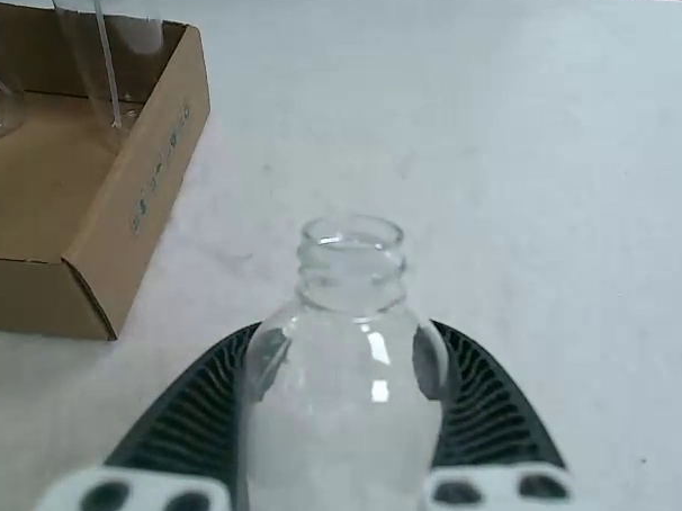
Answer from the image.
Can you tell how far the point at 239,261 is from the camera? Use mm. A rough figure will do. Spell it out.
two hundred forty-three millimetres
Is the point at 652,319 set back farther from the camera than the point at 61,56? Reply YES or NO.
NO
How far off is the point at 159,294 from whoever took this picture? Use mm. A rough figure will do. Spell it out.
two hundred thirty millimetres
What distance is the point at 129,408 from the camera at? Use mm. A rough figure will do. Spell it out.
one hundred ninety-nine millimetres
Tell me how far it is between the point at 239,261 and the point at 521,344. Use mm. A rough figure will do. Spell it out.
one hundred thirty-seven millimetres
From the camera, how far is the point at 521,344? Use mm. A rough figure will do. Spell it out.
two hundred twenty-nine millimetres
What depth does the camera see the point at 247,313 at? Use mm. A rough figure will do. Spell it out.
two hundred twenty-eight millimetres
